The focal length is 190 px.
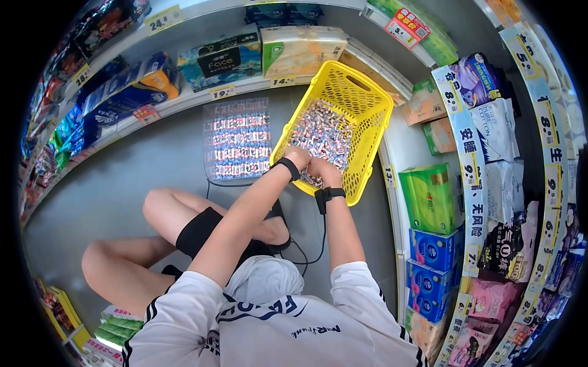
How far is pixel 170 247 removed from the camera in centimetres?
47.4

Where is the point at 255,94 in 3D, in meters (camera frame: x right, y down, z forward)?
(-0.210, -0.409, 0.707)

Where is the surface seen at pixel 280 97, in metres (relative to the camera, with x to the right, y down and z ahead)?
(-0.107, -0.417, 0.766)

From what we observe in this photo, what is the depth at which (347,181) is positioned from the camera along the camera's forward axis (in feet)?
2.215

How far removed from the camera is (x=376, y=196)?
35.15 inches

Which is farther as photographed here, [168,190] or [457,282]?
[457,282]

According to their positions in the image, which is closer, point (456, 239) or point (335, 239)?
point (335, 239)

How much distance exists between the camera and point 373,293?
0.306 m

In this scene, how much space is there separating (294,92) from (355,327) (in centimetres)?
85.9

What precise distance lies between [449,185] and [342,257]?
498 millimetres

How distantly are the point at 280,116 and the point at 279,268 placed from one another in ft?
2.139

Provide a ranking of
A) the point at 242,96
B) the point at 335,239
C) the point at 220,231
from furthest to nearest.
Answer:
the point at 242,96 → the point at 335,239 → the point at 220,231

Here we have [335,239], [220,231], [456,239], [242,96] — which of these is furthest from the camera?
[242,96]

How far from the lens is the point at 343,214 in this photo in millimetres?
436

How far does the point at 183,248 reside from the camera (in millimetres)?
432

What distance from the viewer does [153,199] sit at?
1.380ft

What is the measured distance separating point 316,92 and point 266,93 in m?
0.222

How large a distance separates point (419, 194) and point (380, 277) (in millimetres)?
548

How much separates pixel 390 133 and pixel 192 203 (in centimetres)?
79.9

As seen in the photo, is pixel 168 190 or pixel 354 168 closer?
pixel 168 190

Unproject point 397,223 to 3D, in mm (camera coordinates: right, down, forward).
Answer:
(411, 142, 756)

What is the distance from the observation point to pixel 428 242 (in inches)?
25.14

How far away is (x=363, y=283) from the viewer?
0.320 metres
